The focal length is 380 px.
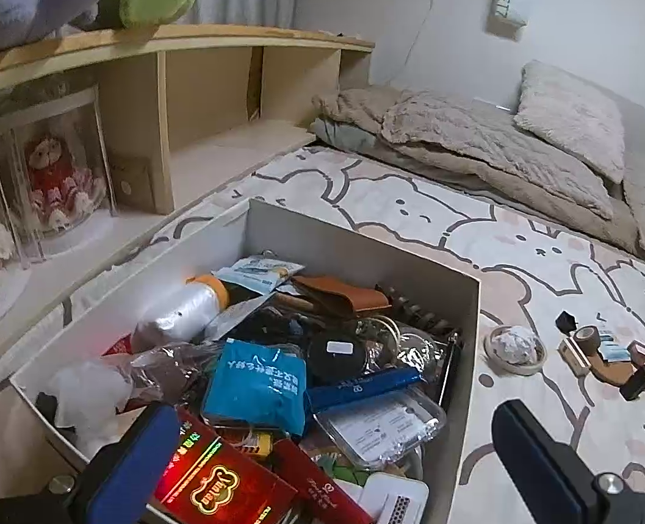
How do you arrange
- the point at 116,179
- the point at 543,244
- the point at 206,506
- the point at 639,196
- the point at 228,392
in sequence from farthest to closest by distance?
the point at 639,196 → the point at 543,244 → the point at 116,179 → the point at 228,392 → the point at 206,506

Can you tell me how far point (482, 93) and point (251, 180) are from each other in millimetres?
950

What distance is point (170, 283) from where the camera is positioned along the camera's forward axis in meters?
0.310

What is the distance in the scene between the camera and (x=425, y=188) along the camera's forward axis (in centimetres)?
83.4

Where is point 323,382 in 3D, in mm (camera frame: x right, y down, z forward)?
(1, 87, 262)

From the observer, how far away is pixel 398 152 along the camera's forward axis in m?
0.930

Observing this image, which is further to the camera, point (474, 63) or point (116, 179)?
point (474, 63)

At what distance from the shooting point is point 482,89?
3.760 feet

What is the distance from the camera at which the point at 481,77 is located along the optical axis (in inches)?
44.26

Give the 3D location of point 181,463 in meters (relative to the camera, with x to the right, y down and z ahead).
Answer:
(-0.080, 0.110, 0.177)

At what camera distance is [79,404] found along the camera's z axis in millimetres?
169

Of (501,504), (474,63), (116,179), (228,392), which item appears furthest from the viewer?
(474,63)

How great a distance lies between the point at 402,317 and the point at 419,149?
0.678m

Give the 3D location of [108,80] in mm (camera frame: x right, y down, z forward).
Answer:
(-302, -265, 424)

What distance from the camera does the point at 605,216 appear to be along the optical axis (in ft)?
2.580

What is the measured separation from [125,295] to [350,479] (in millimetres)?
207

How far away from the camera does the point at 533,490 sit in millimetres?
71

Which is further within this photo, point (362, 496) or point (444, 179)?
point (444, 179)

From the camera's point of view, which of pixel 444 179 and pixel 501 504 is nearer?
pixel 501 504

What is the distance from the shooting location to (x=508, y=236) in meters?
0.715

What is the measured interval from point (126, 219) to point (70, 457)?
1.382 feet

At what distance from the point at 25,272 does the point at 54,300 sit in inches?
3.22

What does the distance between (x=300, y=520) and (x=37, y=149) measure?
55.4 centimetres
